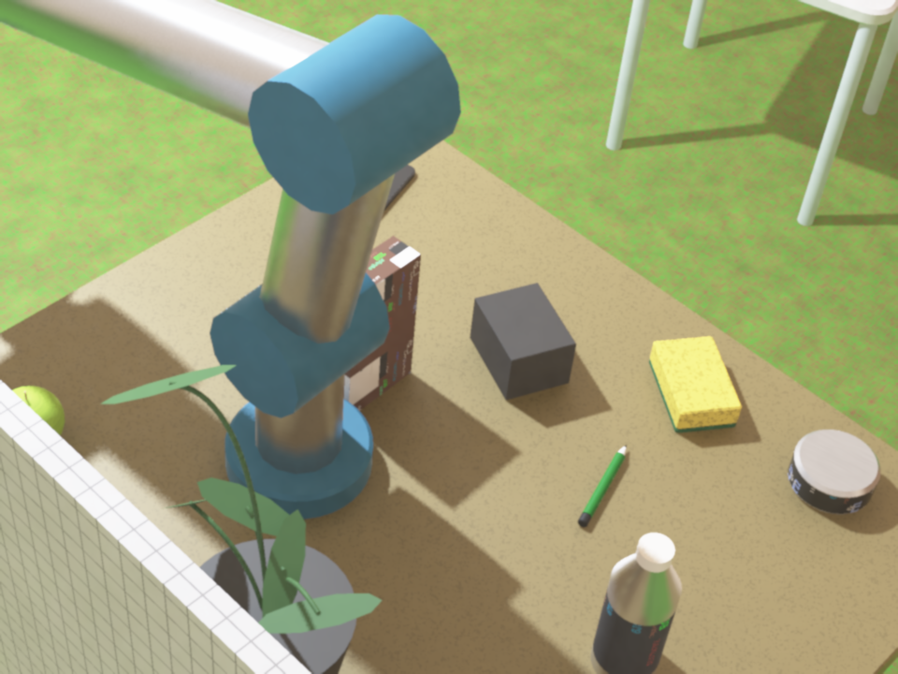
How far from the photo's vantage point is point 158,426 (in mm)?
1541

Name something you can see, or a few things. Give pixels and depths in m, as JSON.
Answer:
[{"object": "sponge", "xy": [694, 385], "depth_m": 1.590}, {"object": "box", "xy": [522, 341], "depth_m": 1.574}]

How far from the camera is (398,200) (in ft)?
5.90

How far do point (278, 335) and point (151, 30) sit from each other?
0.887 feet

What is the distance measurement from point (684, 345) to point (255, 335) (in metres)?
0.51

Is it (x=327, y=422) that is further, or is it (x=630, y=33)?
(x=630, y=33)

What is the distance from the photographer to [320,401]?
140.3cm

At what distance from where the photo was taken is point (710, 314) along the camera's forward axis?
8.642 ft

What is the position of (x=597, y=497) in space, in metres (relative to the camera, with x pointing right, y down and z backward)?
(0.143, 0.154, -1.509)

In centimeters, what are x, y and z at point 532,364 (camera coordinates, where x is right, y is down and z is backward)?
(8.4, 2.8, -157.3)

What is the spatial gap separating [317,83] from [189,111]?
1851mm

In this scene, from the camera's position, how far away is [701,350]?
5.329 ft

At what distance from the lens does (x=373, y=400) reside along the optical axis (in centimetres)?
158.5

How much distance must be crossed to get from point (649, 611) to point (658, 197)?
1625 mm

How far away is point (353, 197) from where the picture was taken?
44.39 inches

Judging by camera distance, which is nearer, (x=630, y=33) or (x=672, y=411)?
(x=672, y=411)

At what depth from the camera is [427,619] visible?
1411 mm
